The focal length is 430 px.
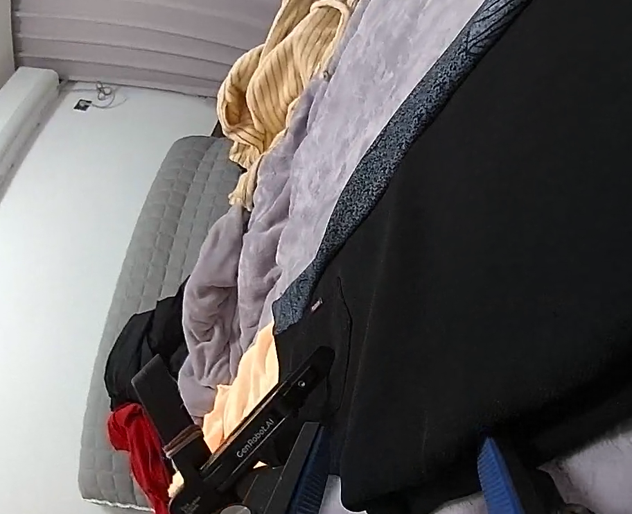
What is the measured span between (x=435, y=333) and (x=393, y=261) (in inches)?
2.03

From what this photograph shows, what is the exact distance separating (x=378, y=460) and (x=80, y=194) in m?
2.154

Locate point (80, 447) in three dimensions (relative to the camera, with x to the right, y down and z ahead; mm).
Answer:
(-958, 671, 1354)

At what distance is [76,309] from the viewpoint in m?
1.616

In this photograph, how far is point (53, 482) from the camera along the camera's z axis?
4.115 feet

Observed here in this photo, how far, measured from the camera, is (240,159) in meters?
1.200

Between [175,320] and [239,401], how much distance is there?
1.562 feet

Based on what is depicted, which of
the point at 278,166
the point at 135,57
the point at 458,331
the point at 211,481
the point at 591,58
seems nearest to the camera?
the point at 591,58

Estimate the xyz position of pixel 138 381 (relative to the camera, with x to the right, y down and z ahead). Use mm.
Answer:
(-127, 80, 271)

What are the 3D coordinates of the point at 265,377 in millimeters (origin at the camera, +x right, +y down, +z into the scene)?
(-74, 168, 586)

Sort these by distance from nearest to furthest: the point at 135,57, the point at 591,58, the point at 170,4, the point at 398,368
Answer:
the point at 591,58 < the point at 398,368 < the point at 170,4 < the point at 135,57

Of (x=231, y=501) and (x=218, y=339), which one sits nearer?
(x=231, y=501)

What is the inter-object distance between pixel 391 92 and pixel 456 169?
0.208 metres

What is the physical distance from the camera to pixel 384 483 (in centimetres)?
13.9

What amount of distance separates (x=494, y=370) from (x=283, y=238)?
1.958 feet

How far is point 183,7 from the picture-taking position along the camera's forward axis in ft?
5.886

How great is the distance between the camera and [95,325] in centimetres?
160.1

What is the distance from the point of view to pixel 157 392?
0.271m

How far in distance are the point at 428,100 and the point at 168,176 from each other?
1.837 meters

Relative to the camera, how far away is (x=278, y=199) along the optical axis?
0.805 metres

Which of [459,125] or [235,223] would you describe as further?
[235,223]

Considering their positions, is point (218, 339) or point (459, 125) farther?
point (218, 339)

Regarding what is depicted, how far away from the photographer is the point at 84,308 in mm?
1627
